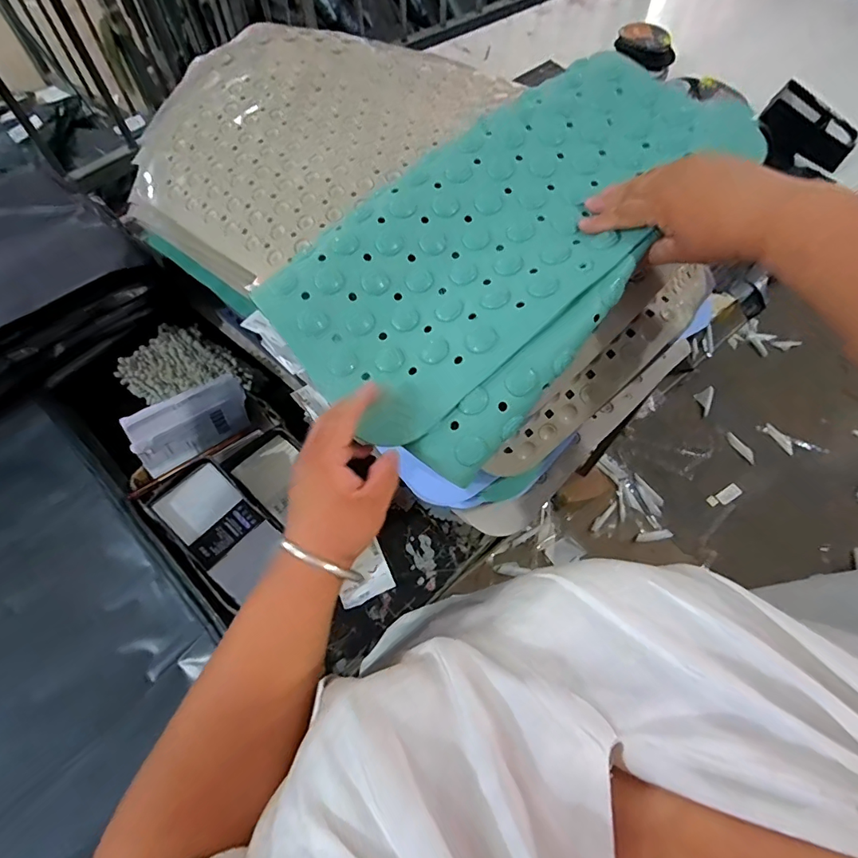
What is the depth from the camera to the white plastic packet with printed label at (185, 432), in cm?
68.1
